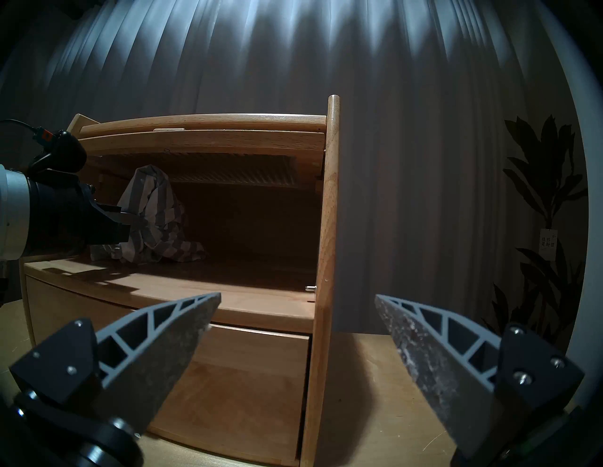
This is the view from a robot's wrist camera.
Operator: Could you check which is nearer to the camera, the spot at 442,163 or the spot at 129,203?
Robot: the spot at 129,203
Operator: depth from camera for the spot at 234,119
I need it in centimeters. No need to be exact.
Robot: 26 cm
Operator: Quick one: the spot at 287,254 nearer the lens than the spot at 375,243? Answer yes or no.
Robot: yes
